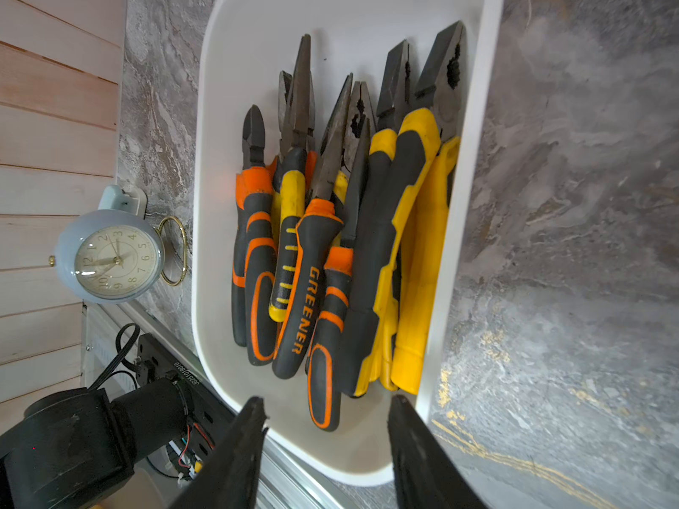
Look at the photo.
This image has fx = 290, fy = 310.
closer one? pixel [94, 96] / pixel [556, 122] Answer: pixel [556, 122]
distance from camera to pixel [546, 286]? Answer in cm. Answer: 14.8
What's the camera depth reading for pixel [430, 174]? Answer in cm. Answer: 13.3
Looking at this photo, what's the depth of pixel [260, 412]? Answer in cm. Answer: 9.4
How far from the camera would you say pixel [554, 90] is? Answer in cm. Answer: 13.9
